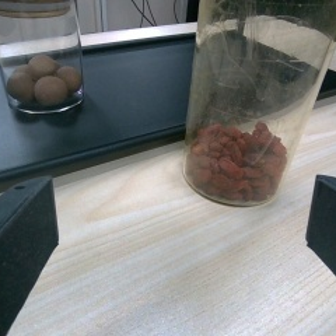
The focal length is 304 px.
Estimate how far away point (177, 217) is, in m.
0.171
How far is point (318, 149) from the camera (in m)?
0.230
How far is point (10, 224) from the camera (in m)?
0.066
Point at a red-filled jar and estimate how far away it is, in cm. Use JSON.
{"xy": [242, 119], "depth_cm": 14.9}
